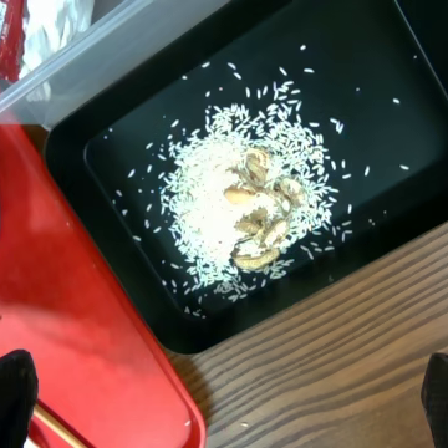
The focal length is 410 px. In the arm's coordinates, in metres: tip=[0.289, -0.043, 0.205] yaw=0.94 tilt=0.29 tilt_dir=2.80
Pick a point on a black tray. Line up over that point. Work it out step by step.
Black tray: pixel (388, 50)
Going straight down, the gripper lands at: (253, 230)
Error right in the picture ≈ 0.090 m
Error up in the picture ≈ 0.125 m
Picture right, in the arm's axes = (cos(yaw), sin(yaw)) = (cos(0.94), sin(0.94)) = (0.590, 0.808)
Picture up, in the arm's axes = (-sin(yaw), cos(yaw)) = (-0.808, 0.590)
Move = error right · picture right + error up · picture up = 0.090 · (0.590, 0.808) + 0.125 · (-0.808, 0.590) = (-0.048, 0.146) m
Goal = tip + move = (0.289, -0.043) + (-0.048, 0.146) = (0.241, 0.103) m
Distance to move = √((-0.048)² + 0.146²) = 0.154 m
Already lined up (within 0.02 m)? 0.154 ≥ 0.02, so no
